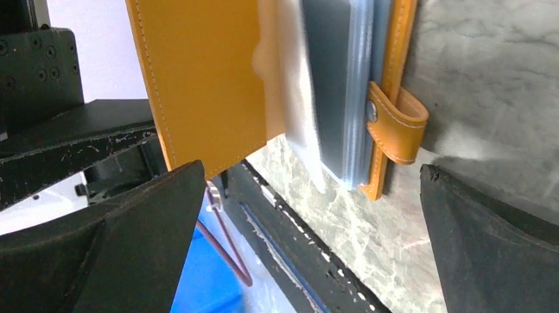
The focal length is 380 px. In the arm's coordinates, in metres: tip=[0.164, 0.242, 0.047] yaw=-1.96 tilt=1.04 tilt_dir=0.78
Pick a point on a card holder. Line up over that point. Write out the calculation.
Card holder: at (203, 3)
Going straight down, the gripper lands at: (366, 149)
Error right in the image ≈ -0.050 m
Error up in the image ≈ 0.058 m
Image right, in the arm's axes = (cos(yaw), sin(yaw)) = (cos(-1.96), sin(-1.96)) = (-0.379, -0.925)
Image up, in the arm's axes = (-sin(yaw), cos(yaw)) = (0.925, -0.379)
Move = error right × image right + error up × image up = -0.050 × (-0.379, -0.925) + 0.058 × (0.925, -0.379) = (0.073, 0.024) m
Goal = tip + move = (0.164, 0.242) + (0.073, 0.024) = (0.237, 0.266) m
Length of the move = √(0.073² + 0.024²) = 0.077 m
Lined up to begin with (within 0.02 m)? 0.077 ≥ 0.02, so no
